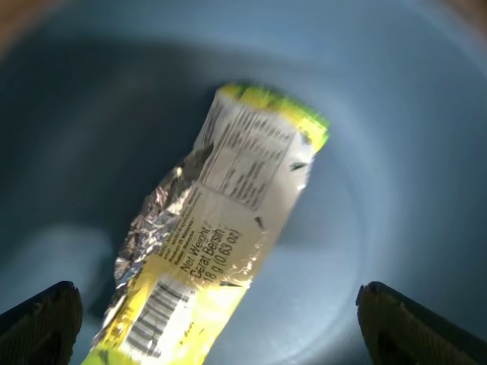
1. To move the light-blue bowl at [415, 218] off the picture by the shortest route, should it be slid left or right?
right
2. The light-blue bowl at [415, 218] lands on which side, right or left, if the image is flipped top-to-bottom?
right
